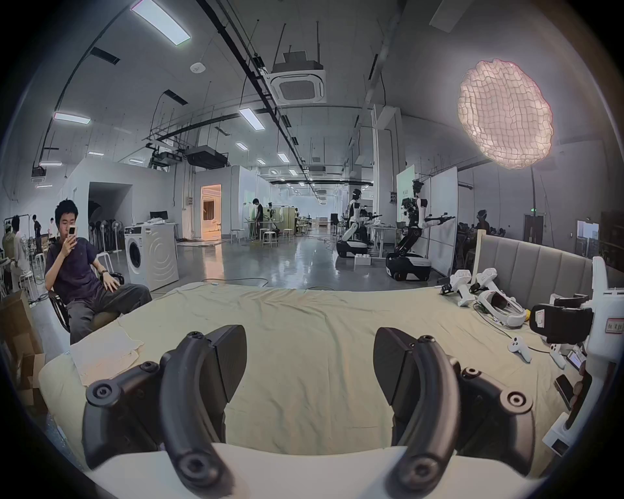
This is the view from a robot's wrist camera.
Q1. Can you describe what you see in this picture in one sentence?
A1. A fisheye view shows two black gripper jaws over a bed-like surface with a pale yellowish cover, in a large indoor workspace with a seated person holding up a phone, a white front-loading washing machine, and robots in the background.

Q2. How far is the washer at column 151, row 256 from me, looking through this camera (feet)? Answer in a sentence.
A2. The picture puts the washer at column 151, row 256 at a depth of 5.6 ft.

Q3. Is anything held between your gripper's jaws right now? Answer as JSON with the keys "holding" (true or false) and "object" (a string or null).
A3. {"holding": false, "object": null}

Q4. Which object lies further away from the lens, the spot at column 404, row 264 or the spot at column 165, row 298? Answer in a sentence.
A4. Of the spot at column 404, row 264 and the spot at column 165, row 298, the more remote from the camera is the spot at column 404, row 264.

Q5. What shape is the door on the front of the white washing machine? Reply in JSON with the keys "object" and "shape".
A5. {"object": "washing machine door", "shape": "round"}

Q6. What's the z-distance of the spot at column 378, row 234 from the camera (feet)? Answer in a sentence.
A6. The estimated depth of the spot at column 378, row 234 from the camera is 14.5 ft.

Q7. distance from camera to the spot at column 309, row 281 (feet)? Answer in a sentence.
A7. Relative to the camera, the spot at column 309, row 281 sits at a depth of 8.6 ft.

